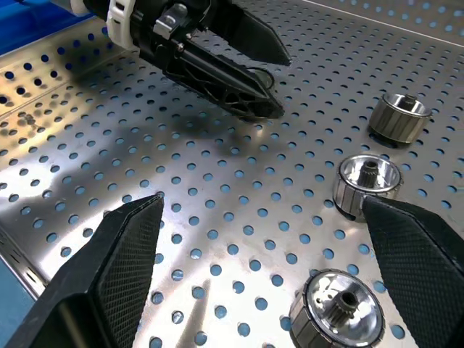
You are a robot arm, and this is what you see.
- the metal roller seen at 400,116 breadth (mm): 35
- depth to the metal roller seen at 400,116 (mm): 197
